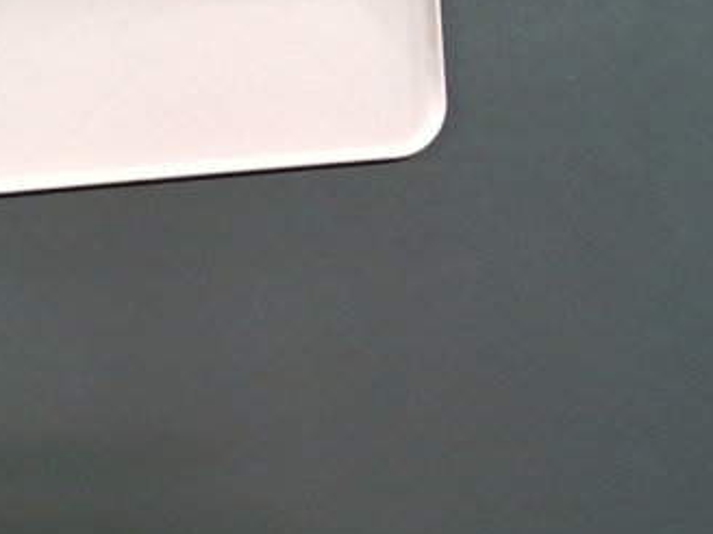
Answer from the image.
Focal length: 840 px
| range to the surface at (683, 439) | 0.619m |
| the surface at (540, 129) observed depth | 0.587m |
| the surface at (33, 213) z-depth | 0.545m |
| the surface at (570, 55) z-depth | 0.585m |
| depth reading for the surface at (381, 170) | 0.575m |
